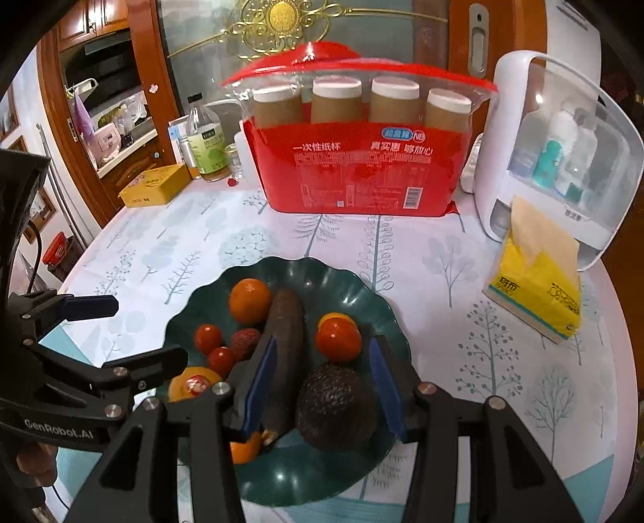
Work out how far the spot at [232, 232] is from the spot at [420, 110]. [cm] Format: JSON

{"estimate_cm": 30.2}

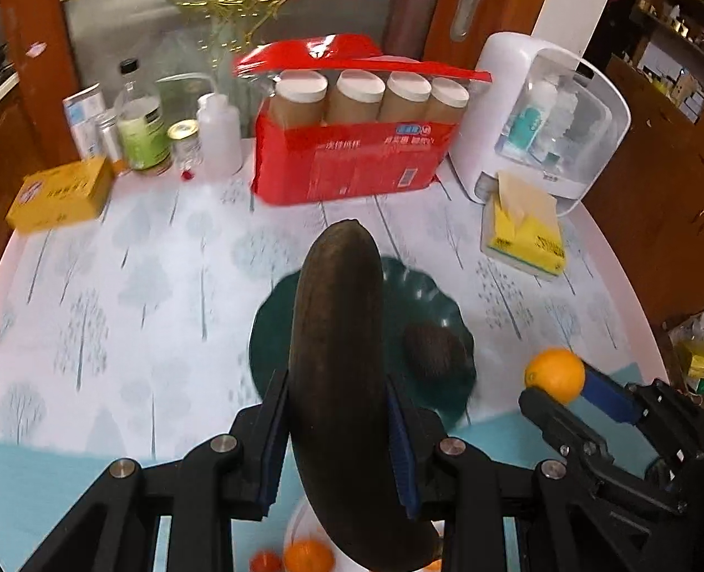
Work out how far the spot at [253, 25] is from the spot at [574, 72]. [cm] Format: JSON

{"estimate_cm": 53.0}

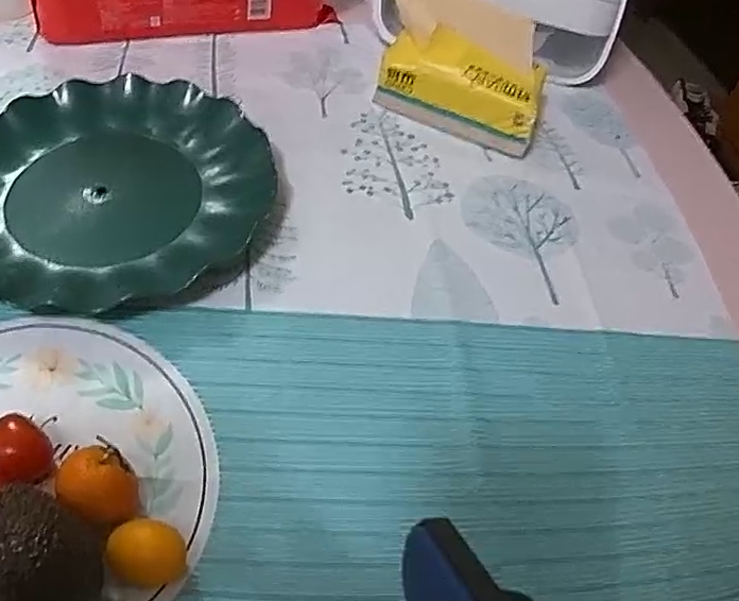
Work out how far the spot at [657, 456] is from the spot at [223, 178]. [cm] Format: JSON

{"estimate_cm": 34.0}

